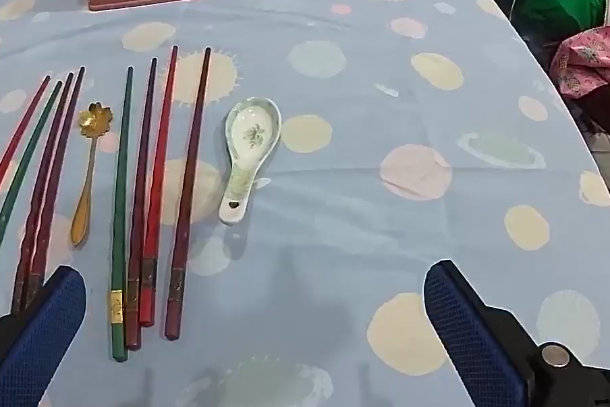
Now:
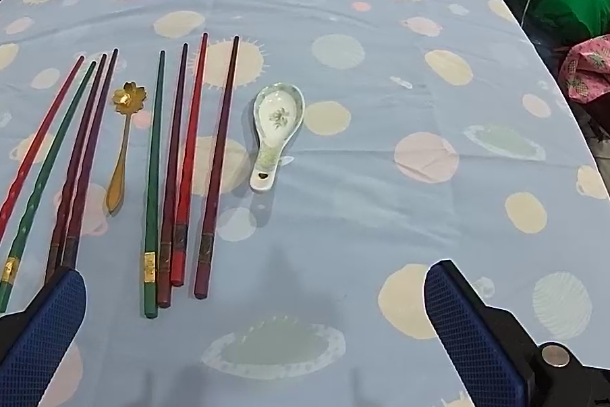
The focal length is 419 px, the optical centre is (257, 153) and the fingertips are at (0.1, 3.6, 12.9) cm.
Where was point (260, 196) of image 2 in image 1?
[232, 226]
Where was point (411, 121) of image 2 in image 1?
[399, 132]
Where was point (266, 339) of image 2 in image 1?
[246, 382]
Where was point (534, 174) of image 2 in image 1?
[534, 184]
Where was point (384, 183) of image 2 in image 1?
[370, 203]
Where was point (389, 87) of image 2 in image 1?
[373, 96]
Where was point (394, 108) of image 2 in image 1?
[379, 119]
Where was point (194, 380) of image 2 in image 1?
out of view
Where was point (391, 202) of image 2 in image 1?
[379, 224]
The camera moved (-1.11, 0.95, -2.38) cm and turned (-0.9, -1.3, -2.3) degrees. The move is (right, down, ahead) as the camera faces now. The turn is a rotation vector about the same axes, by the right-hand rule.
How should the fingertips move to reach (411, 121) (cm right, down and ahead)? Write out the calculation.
Same point in image 1: (399, 132)
Lens distortion: too large to triangulate
Estimated depth ≈ 30.3 cm
Right of the camera ≈ 11.8 cm
Down from the camera ≈ -2.4 cm
From the fingertips = (right, down, depth) − fingertips = (11.8, -2.4, 30.3) − (0.1, 3.6, 12.9) = (11.7, -6.0, 17.4) cm
Is that point where the fingertips would close? no
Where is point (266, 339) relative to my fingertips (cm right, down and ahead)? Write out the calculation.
Same point in image 1: (246, 382)
Lens distortion: too large to triangulate
Estimated depth ≈ 21.0 cm
Right of the camera ≈ 0.5 cm
Down from the camera ≈ 10.1 cm
From the fingertips = (right, down, depth) − fingertips = (0.5, 10.1, 21.0) − (0.1, 3.6, 12.9) = (0.4, 6.5, 8.1) cm
Is that point where the fingertips would close? no
